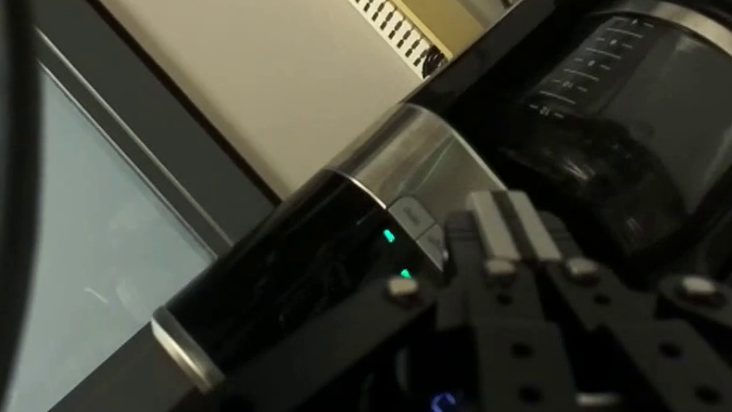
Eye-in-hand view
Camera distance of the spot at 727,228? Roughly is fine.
I'd estimate 32 cm.
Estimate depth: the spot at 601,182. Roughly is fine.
Roughly 31 cm from the viewpoint.
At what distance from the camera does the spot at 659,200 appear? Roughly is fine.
Depth: 31 cm.
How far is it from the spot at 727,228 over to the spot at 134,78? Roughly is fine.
Roughly 53 cm in a straight line.
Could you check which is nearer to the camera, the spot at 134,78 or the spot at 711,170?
The spot at 711,170, I think.
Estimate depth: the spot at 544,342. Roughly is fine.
10 cm.
